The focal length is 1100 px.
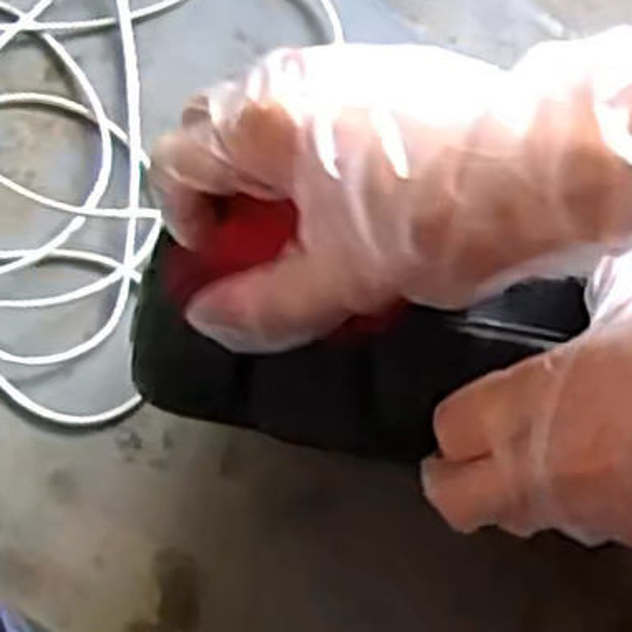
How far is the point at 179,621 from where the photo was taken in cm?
59.4

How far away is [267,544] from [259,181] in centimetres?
35.0

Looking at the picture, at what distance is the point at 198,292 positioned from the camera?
1.162 ft

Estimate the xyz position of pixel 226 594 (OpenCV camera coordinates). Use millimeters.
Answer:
(-48, 148, 609)

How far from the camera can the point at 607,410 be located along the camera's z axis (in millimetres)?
336

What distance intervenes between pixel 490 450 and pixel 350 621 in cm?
28.3

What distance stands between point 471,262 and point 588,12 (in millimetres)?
545

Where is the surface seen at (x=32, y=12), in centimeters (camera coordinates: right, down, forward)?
(-19.3, -20.6, 73.1)

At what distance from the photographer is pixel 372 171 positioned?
307 millimetres

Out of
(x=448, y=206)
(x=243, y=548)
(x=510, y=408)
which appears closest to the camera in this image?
(x=448, y=206)

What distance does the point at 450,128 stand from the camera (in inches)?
12.24

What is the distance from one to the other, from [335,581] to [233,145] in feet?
1.20

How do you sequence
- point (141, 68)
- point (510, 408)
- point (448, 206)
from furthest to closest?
point (141, 68)
point (510, 408)
point (448, 206)

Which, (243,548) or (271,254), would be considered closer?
(271,254)

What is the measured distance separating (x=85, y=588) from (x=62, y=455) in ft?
0.23

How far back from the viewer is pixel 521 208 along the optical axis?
1.001ft

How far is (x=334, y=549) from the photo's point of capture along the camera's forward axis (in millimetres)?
634

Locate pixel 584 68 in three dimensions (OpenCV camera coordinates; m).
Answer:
(0.078, -0.072, 0.315)

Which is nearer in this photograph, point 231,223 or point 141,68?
point 231,223

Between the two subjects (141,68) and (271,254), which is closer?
(271,254)

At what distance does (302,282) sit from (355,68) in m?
0.07

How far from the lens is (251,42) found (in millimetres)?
722

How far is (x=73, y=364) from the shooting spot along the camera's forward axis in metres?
0.64
